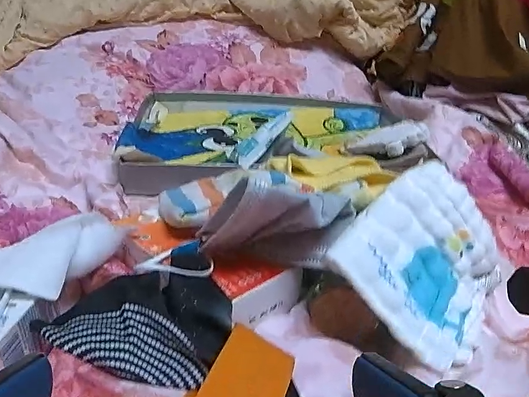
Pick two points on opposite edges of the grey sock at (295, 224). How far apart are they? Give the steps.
True span ~ 8.4 cm
Endpoints: (212, 215), (342, 230)
Span in pixels = sqrt((342 - 212)**2 + (230 - 215)**2) = 131 px
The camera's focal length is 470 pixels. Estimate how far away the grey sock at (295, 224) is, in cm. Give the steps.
Depth = focal length * true span / span in pixels = 470 * 8.4 / 131 = 30.1 cm
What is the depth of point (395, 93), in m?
0.670
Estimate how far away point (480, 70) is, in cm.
53.8
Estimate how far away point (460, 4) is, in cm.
57.0
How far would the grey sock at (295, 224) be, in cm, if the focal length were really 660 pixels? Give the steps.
Depth = focal length * true span / span in pixels = 660 * 8.4 / 131 = 42.3 cm
